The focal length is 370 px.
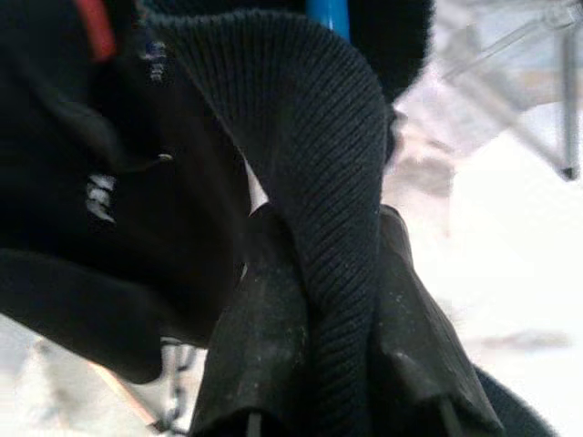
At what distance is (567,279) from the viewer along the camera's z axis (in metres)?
0.754

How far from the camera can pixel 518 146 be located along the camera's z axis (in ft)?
3.014

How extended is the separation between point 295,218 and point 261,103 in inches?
0.82

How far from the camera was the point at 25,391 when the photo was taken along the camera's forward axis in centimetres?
70.6

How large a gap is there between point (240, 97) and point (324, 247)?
0.097ft

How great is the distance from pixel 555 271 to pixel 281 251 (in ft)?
2.915

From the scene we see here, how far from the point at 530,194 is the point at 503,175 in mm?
74

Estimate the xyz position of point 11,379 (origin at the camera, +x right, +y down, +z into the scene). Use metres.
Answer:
(-0.568, 0.312, 0.718)

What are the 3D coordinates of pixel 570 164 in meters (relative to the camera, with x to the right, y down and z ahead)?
(0.644, -0.137, 0.855)

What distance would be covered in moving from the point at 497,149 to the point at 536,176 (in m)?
0.109

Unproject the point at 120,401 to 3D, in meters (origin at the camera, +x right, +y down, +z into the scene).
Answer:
(-0.334, 0.341, 0.686)

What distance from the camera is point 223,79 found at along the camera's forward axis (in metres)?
0.061

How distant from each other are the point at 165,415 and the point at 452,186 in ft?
2.586

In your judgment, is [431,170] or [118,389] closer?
[118,389]

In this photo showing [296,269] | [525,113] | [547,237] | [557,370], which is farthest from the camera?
[525,113]

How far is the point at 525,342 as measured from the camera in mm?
694

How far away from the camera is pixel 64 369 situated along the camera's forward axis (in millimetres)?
720

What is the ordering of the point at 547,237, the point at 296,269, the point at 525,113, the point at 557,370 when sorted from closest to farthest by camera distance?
the point at 296,269, the point at 557,370, the point at 547,237, the point at 525,113

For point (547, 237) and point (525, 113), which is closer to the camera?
point (547, 237)

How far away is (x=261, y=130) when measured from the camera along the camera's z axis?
0.066 meters

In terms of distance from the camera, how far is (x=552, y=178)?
2.838ft

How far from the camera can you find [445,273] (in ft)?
2.537

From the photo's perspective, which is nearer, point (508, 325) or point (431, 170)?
point (508, 325)
